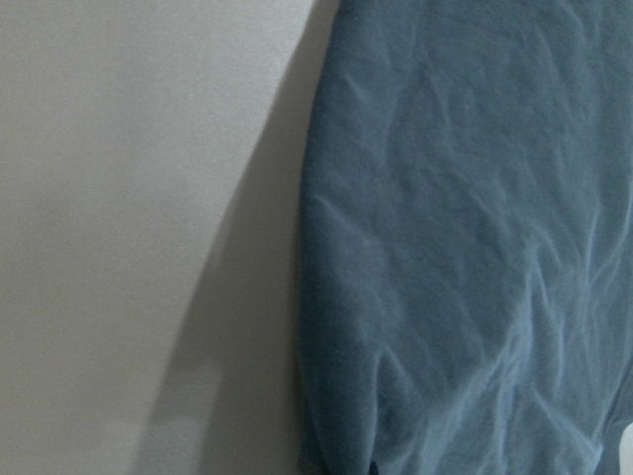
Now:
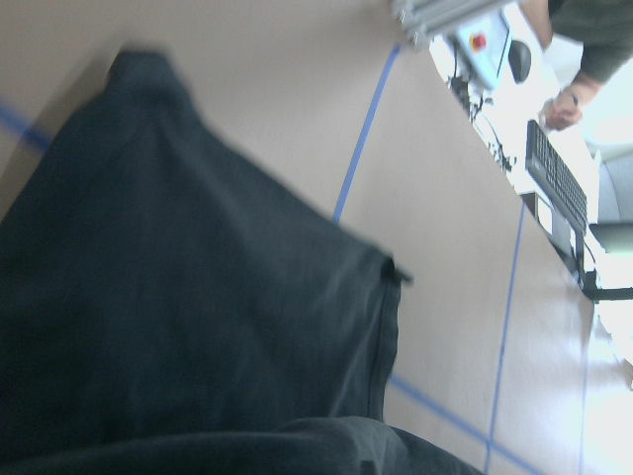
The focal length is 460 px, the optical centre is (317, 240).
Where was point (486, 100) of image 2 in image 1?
out of view
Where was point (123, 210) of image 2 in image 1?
out of view
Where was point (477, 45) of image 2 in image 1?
out of view
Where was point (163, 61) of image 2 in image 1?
out of view
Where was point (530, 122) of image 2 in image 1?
out of view
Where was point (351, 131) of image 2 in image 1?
out of view
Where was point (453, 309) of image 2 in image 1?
out of view
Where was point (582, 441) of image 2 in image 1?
out of view
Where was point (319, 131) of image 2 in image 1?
out of view
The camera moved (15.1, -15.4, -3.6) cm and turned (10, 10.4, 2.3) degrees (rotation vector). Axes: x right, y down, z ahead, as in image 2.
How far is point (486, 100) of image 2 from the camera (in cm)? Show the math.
Same point in image 1: out of view, so can't triangulate
Estimated depth ≈ 98.4 cm
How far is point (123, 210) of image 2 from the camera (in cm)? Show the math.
Same point in image 1: out of view, so can't triangulate
Estimated depth ≈ 29.0 cm
